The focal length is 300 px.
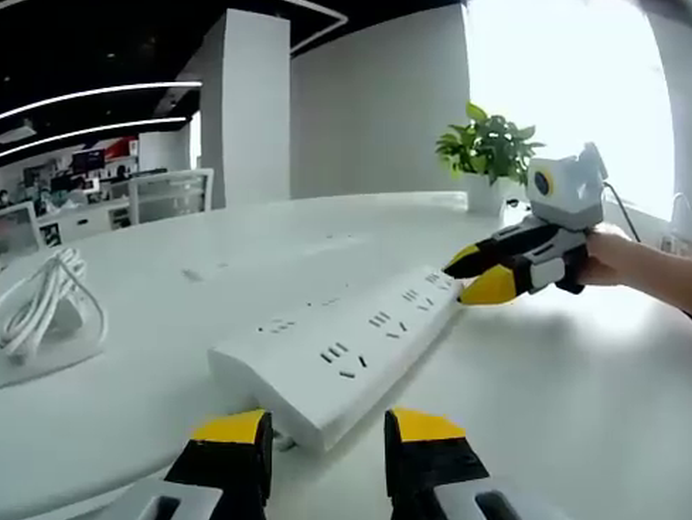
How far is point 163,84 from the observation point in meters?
3.426

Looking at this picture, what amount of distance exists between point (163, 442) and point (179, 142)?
5.646 metres

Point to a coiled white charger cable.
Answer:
[38, 308]

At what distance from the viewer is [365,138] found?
2.846 metres

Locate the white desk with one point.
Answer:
[590,400]

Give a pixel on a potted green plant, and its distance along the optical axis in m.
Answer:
(498, 152), 0.770 m

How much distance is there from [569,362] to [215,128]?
3151 mm

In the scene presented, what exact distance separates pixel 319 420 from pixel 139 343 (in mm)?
167

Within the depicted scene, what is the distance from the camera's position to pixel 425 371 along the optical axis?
17.9 cm

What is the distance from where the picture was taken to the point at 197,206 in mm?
1385

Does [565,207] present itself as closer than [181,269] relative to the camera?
Yes

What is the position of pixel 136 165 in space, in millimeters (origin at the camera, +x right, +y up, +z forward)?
(-3513, 1684, 4016)

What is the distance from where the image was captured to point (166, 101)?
4.098 m

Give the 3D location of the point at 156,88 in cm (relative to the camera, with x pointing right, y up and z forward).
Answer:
(-294.3, 282.1, 351.5)

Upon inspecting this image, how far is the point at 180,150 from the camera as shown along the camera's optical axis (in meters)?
4.484

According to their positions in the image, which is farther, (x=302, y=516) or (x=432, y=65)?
(x=432, y=65)

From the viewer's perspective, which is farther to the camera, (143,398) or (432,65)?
(432,65)

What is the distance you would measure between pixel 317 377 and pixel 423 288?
12.4 cm

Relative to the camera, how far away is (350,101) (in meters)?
2.851

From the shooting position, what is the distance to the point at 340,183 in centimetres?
324.1

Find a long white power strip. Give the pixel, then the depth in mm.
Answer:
(336, 350), 146 mm
